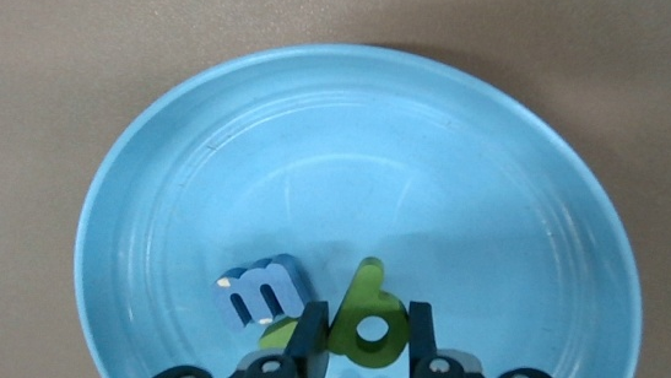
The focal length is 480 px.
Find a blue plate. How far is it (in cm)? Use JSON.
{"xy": [334, 156], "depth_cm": 17.2}
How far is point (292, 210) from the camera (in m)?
0.180
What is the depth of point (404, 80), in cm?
14.9
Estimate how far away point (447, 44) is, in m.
0.160
